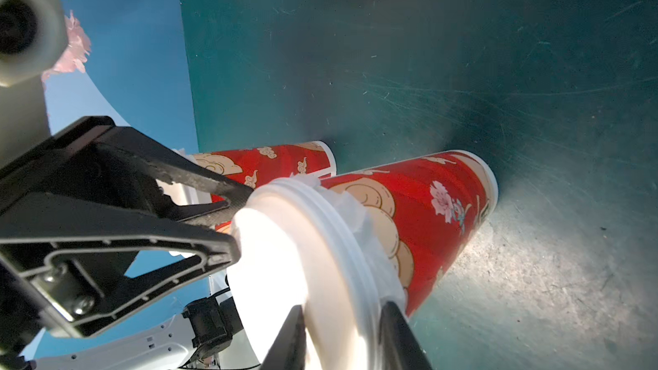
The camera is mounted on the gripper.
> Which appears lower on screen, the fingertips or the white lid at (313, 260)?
the fingertips
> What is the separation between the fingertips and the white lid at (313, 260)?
0.9 in
